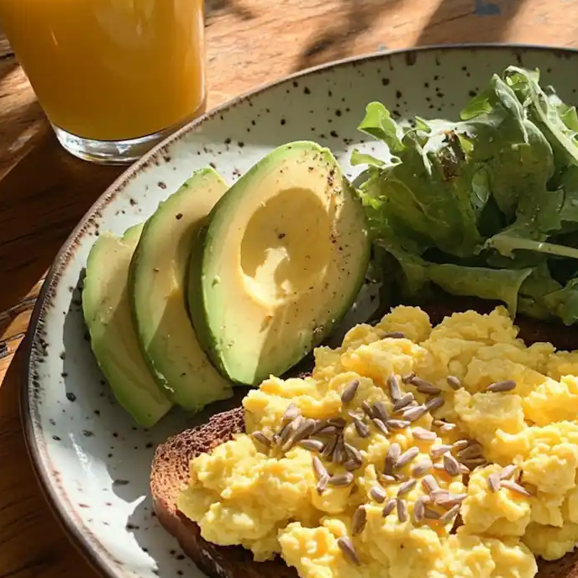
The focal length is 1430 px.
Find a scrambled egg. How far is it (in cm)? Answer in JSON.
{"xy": [432, 460], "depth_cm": 39.2}
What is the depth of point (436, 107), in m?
0.521
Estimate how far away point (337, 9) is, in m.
0.601
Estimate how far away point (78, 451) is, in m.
0.414
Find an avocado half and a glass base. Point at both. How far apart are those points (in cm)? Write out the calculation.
Avocado half: pixel (277, 263), depth ≈ 45.0 cm
Glass base: pixel (110, 148), depth ≈ 51.7 cm
Difference in the image plane ≈ 8.1 cm
Depth difference = 51.7 − 45.0 = 6.7 cm
Total distance = √(difference in the image plane² + depth difference²) = √(8.1² + 6.7²) = 10.5 cm
